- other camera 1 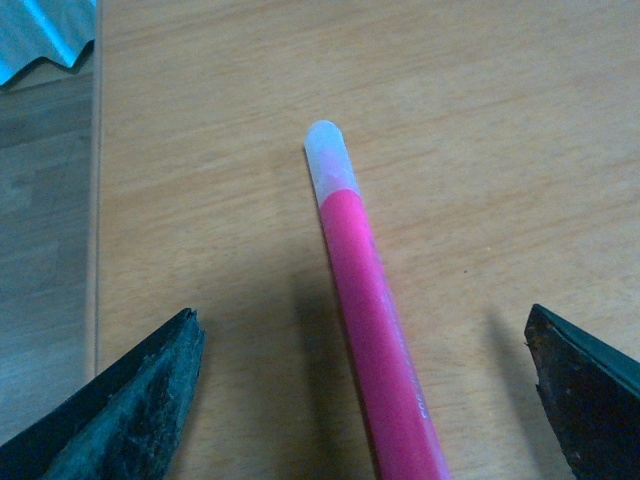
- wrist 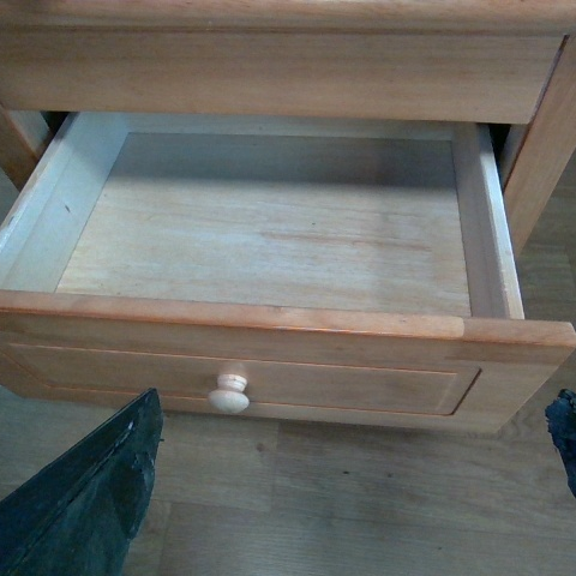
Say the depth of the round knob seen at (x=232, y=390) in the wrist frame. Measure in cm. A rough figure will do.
~29 centimeters.
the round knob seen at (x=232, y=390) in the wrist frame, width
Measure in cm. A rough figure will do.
~2 centimeters.
